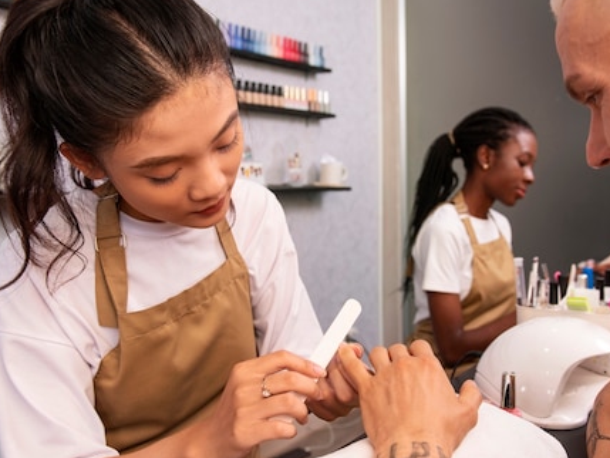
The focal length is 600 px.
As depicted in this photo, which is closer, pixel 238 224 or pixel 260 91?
pixel 238 224

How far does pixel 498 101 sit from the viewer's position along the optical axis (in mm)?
3108

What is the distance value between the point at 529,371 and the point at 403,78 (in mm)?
2473

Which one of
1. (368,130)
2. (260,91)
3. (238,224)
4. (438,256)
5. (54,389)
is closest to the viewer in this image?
(54,389)

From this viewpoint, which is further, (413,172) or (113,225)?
(413,172)

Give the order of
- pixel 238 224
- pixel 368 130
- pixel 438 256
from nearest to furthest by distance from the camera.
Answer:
pixel 238 224, pixel 438 256, pixel 368 130

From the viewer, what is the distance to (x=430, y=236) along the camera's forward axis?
194cm

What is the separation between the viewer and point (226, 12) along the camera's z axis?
2.53 meters

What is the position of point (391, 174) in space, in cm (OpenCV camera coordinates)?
(47, -30, 323)

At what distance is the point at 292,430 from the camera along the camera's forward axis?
0.73 m

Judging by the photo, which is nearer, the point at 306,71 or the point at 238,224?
the point at 238,224

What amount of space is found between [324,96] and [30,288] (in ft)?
7.17

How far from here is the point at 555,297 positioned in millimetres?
1254

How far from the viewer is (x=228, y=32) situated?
96.7 inches

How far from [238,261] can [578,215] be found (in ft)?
9.00

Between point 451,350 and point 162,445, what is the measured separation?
1210 millimetres

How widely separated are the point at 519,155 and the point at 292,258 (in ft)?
4.14

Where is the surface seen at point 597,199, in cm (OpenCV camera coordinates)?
(161, -16, 323)

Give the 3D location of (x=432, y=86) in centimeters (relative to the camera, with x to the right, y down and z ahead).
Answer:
(68, -76, 316)

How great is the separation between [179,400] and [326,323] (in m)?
2.01

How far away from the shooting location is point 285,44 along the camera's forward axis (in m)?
2.65

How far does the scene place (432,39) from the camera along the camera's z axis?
3.14 metres

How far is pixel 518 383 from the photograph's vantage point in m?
0.94
